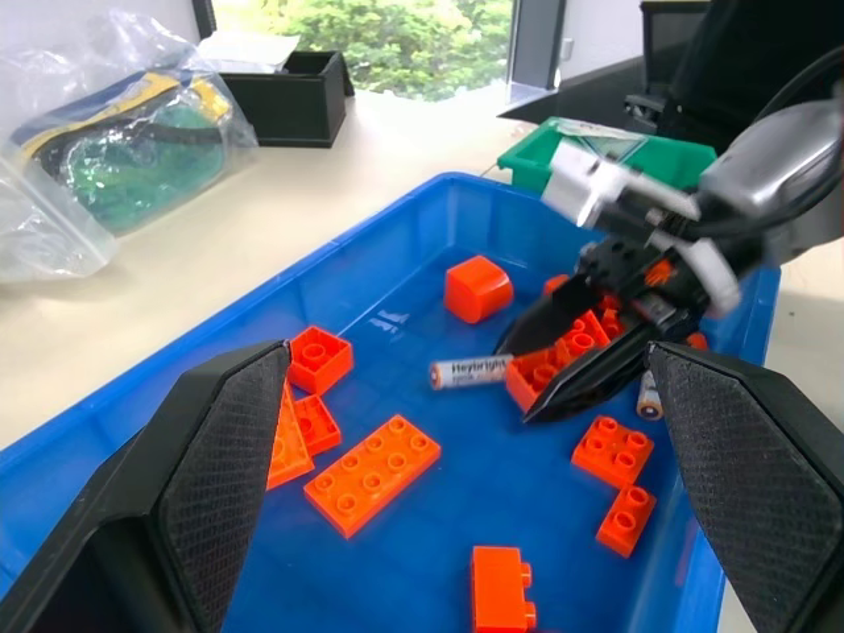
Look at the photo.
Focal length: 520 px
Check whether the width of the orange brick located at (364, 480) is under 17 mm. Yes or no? no
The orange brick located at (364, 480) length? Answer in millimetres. 57 mm
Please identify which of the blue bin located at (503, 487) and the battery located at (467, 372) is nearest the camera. the blue bin
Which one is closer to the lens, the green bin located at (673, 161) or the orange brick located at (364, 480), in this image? the orange brick
